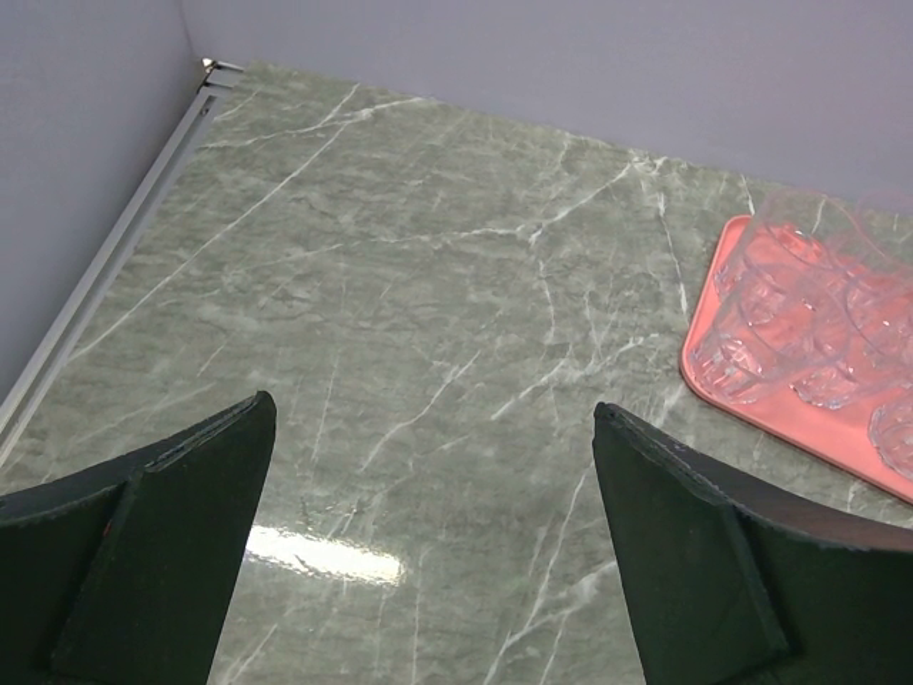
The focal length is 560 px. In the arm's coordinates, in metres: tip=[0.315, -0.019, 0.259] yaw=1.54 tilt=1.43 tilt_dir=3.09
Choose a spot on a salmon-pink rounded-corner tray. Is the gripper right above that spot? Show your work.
Salmon-pink rounded-corner tray: pixel (835, 435)
Going straight down, the gripper lands at: (387, 570)
Error right in the image ≈ 0.350 m
Error up in the image ≈ 0.113 m
Image right, in the arm's axes = (cos(yaw), sin(yaw)) = (cos(1.54), sin(1.54)) = (0.031, 1.000)
Image up, in the arm's axes = (-sin(yaw), cos(yaw)) = (-1.000, 0.031)
Move = error right × image right + error up × image up = 0.350 × (0.031, 1.000) + 0.113 × (-1.000, 0.031) = (-0.102, 0.354) m
New position = tip + move = (0.315, -0.019) + (-0.102, 0.354) = (0.213, 0.335) m
Distance to move = √((-0.102)² + 0.354²) = 0.368 m
Lined up (within 0.02 m)? 0.368 ≥ 0.02, so no
